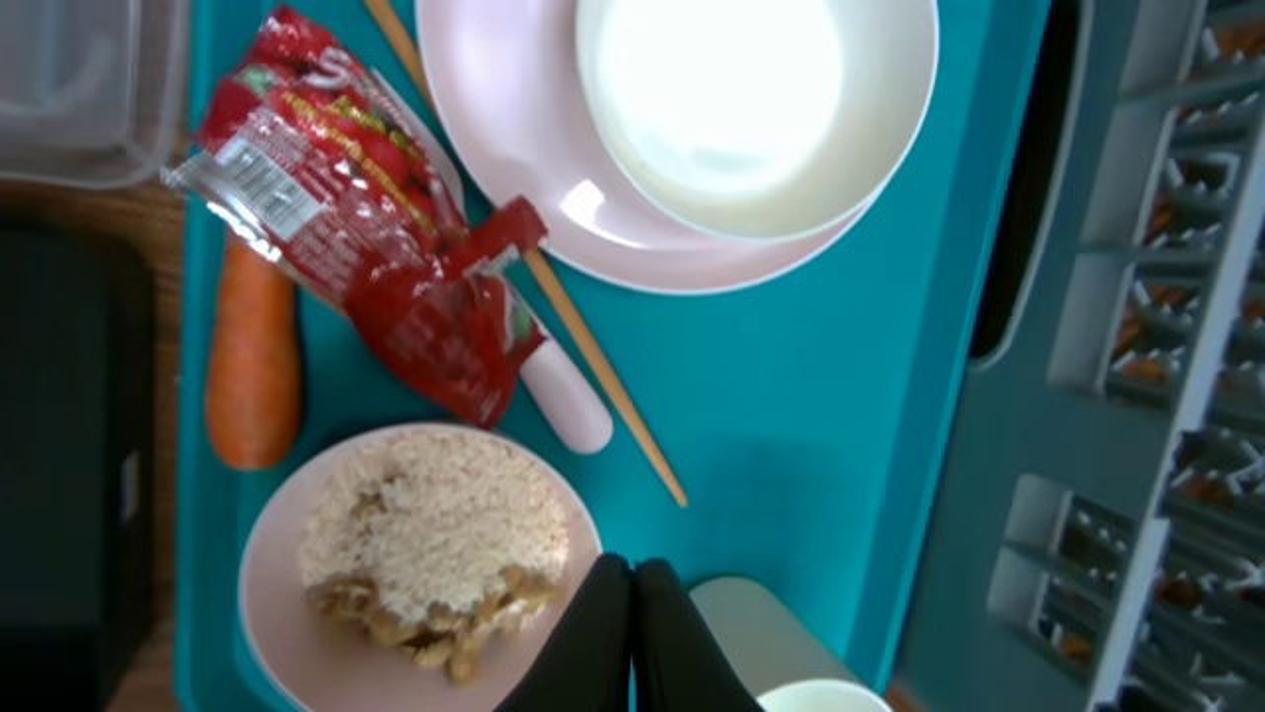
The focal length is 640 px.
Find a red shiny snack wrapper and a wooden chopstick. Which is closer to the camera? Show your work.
Red shiny snack wrapper: pixel (309, 171), depth ~ 20.5 cm
Wooden chopstick: pixel (647, 438), depth ~ 26.5 cm
Comparison: 20.5 < 26.5
Closer: red shiny snack wrapper
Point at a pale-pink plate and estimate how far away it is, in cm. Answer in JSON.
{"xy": [499, 42], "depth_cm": 22.3}
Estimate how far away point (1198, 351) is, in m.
0.19
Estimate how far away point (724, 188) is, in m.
0.25
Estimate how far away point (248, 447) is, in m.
0.22
